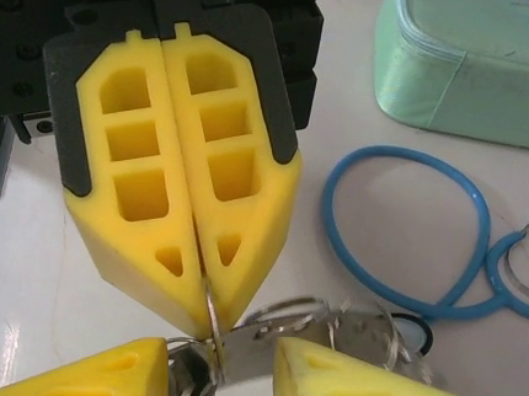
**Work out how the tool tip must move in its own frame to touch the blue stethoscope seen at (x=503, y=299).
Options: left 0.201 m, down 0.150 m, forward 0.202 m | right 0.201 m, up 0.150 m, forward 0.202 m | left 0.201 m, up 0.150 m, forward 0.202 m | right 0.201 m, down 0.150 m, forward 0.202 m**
right 0.201 m, down 0.150 m, forward 0.202 m

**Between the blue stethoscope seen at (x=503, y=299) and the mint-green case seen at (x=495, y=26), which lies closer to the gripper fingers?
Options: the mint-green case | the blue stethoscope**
the blue stethoscope

